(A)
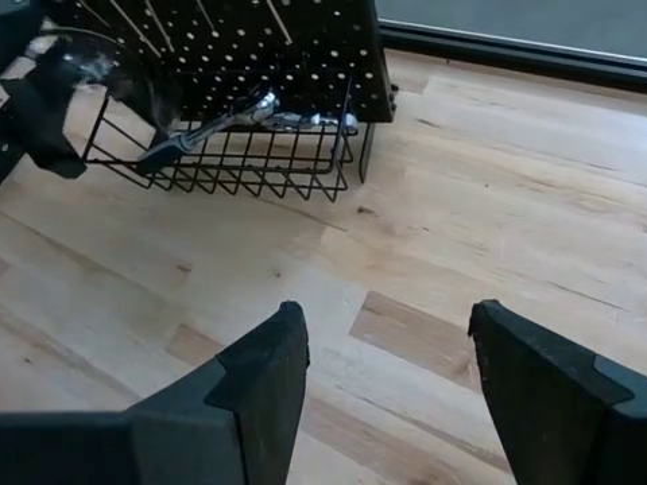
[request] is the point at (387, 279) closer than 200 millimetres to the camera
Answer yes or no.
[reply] No
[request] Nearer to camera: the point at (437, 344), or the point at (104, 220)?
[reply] Going with the point at (437, 344).
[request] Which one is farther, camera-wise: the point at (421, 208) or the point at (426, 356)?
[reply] The point at (421, 208) is farther.
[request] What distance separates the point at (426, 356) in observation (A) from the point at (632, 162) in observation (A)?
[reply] Looks like 253 millimetres.
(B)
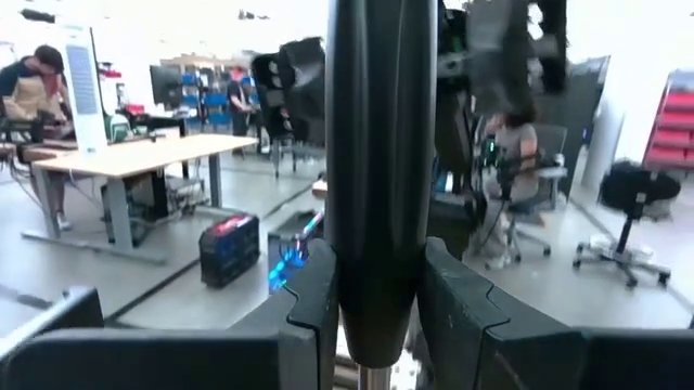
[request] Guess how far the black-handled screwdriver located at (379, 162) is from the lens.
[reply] Its depth is about 75 millimetres.
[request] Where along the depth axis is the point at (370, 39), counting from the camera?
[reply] The camera is 71 millimetres from the point at (370, 39).
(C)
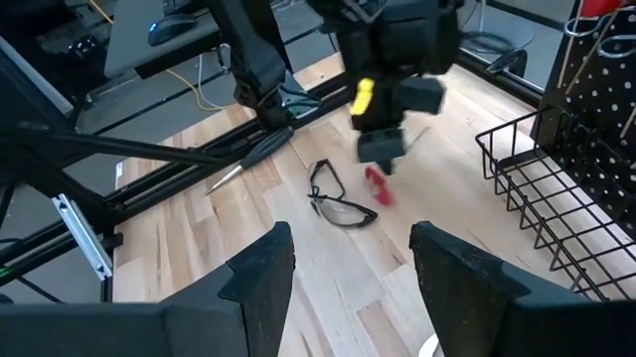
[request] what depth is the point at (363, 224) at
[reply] Maybe 452 millimetres.
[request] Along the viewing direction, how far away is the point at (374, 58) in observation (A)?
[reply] 366 millimetres.
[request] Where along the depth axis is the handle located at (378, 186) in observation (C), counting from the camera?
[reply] The handle located at (378, 186) in observation (C) sits about 490 millimetres away.
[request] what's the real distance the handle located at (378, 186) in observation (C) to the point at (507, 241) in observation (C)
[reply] Around 185 millimetres, point to point.
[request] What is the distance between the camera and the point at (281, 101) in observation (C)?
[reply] 606 millimetres.
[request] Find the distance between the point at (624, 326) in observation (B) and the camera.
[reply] Looks like 2263 millimetres.
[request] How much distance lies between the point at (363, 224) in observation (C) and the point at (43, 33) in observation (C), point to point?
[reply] Around 3435 millimetres, point to point.
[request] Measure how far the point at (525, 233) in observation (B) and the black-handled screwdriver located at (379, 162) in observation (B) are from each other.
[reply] Around 3993 millimetres.
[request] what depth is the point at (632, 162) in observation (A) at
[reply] Roughly 369 millimetres.
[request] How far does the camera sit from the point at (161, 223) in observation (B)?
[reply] 3399 millimetres or so.
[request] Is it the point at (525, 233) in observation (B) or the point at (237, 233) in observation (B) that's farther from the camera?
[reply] My answer is the point at (525, 233) in observation (B).
